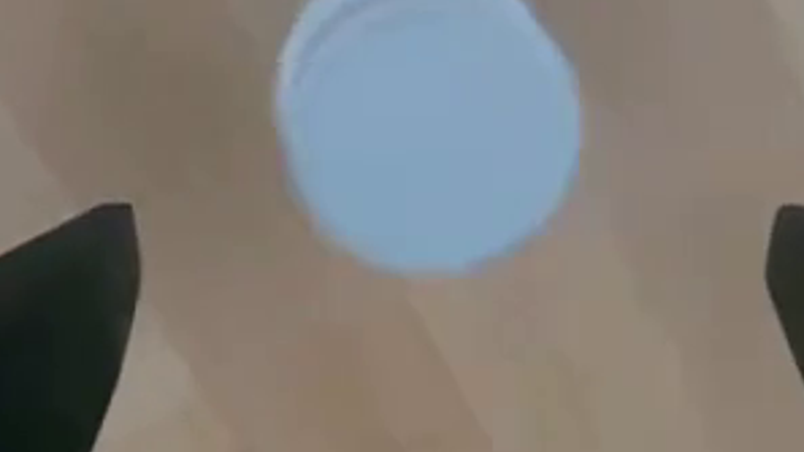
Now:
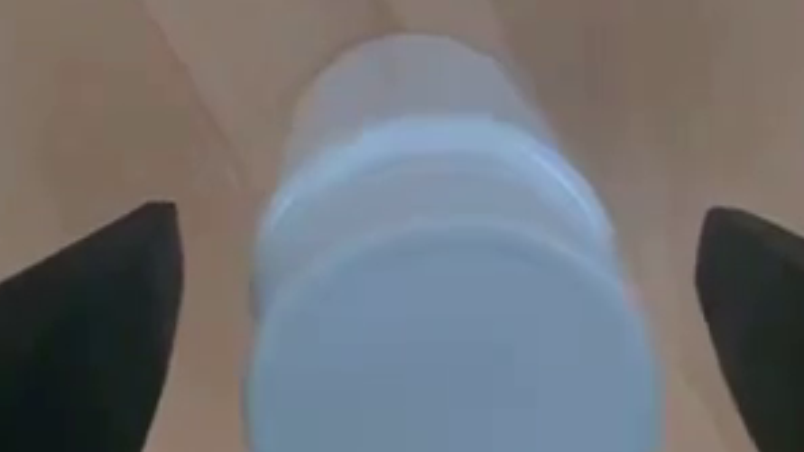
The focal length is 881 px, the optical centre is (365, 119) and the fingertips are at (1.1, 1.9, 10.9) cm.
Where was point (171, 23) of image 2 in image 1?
out of view
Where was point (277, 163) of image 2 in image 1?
[285, 36]
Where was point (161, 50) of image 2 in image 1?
out of view
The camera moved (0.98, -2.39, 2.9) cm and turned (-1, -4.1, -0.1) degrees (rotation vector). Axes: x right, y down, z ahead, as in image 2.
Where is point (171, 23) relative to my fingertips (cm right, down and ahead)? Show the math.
Match in image 1: out of view, so can't triangulate
Estimated depth: about 13.3 cm
Right of the camera = (x - centre x) * depth / focal length = (171 - 365) * 13.3 / 881 = -2.9 cm
Down from the camera = (y - centre y) * depth / focal length = (23 - 119) * 13.3 / 881 = -1.4 cm
From the fingertips = (right, down, depth) - fingertips = (-2.9, -1.4, 13.3) - (1.1, 1.9, 10.9) = (-4.0, -3.3, 2.4) cm
Between the fingers? no
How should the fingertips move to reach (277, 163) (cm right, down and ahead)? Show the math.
Match in image 1: (285, 36)
Lens distortion: small
With the camera's turn undone = (285, 36) rotated by (1, 4.1, 0.1) degrees = (348, 21)
Shift in y = 21 - 163 = -142 px
Pixels from centre = 21 - 119 = -98 px
Depth = (focal length * move down - pixels from centre * move ahead) / shift = (881 * (-2.39) - (-98) * 2.9) / (-142) = (-2105.59 - (-284.2)) / (-142) = -1821.39 / (-142) = 12.8 cm
Right of the camera = (x - centre x) * depth / focal length = (277 - 365) * 12.8 / 881 = -1.3 cm
Down from the camera = (y - centre y) * depth / focal length = (163 - 119) * 12.8 / 881 = 0.6 cm
From the fingertips = (right, down, depth) - fingertips = (-1.3, 0.6, 12.8) - (1.1, 1.9, 10.9) = (-2.4, -1.3, 1.9) cm
Between the fingers? no
